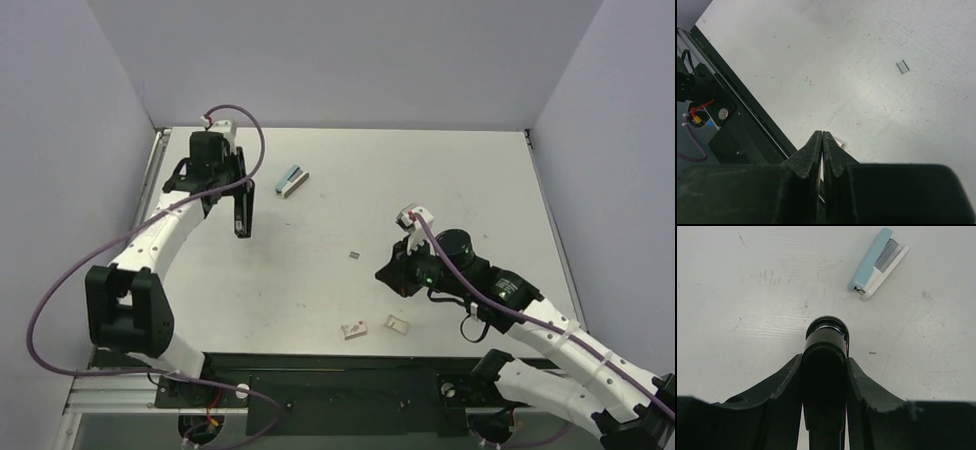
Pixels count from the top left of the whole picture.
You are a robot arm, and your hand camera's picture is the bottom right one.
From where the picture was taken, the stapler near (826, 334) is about 5.4 in away.
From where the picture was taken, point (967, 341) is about 13.4 in away.
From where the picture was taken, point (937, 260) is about 13.1 in away.
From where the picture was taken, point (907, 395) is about 13.0 in away.
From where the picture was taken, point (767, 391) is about 3.3 in away.
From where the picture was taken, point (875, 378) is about 12.7 in away.
